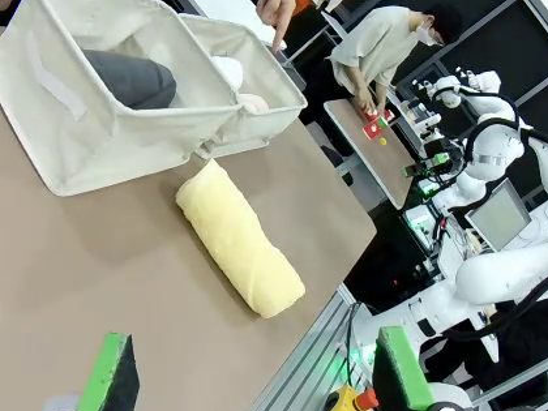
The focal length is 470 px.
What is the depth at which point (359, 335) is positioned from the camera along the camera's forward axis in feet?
3.643

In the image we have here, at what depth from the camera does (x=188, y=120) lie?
1.812 feet

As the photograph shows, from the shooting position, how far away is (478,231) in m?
3.024

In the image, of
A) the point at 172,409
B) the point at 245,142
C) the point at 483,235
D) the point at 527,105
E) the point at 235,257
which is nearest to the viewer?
the point at 172,409

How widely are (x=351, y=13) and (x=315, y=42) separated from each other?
48.6cm

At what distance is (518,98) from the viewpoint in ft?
12.322

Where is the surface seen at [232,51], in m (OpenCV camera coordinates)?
(-0.085, -0.328, 0.967)

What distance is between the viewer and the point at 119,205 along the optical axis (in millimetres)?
544

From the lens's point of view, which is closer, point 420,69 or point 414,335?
point 414,335

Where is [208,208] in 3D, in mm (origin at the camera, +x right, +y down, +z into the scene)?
(-84, 3, 602)

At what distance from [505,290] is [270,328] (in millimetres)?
574

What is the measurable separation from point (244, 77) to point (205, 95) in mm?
326

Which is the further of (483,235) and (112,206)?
(483,235)

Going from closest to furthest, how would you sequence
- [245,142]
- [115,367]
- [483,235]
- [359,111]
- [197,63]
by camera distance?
[115,367] < [197,63] < [245,142] < [359,111] < [483,235]

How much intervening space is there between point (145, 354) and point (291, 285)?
224 mm

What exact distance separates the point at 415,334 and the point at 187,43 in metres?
0.802

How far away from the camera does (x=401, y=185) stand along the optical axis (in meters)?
2.454

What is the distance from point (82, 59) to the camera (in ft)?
1.379

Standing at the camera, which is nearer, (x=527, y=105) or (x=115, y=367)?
(x=115, y=367)

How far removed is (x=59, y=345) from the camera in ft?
1.241

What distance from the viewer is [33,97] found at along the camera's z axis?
464 millimetres

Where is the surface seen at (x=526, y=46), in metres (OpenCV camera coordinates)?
(2.241, -1.405, 3.616)

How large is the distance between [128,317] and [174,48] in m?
0.419
